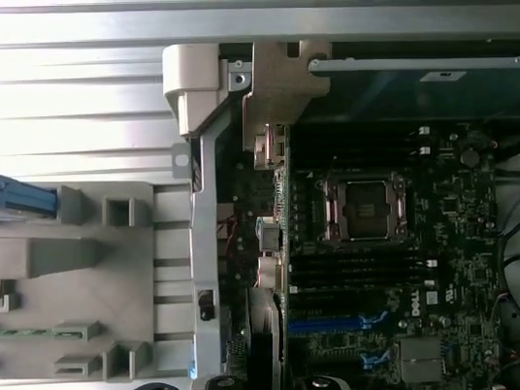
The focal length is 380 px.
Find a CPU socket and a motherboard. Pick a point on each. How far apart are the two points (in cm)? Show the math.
CPU socket: at (364, 206), depth ~ 39.5 cm
Motherboard: at (390, 228), depth ~ 39.3 cm
Offset across the image ~ 3.5 cm
Depth offset = 39.5 - 39.3 = 0.2 cm
Distance = sqrt(offset across the image**2 + depth offset**2) = sqrt(3.5**2 + 0.2**2) = 3.5 cm
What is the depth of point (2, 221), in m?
0.398
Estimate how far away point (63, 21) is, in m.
0.412
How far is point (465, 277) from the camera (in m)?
0.401
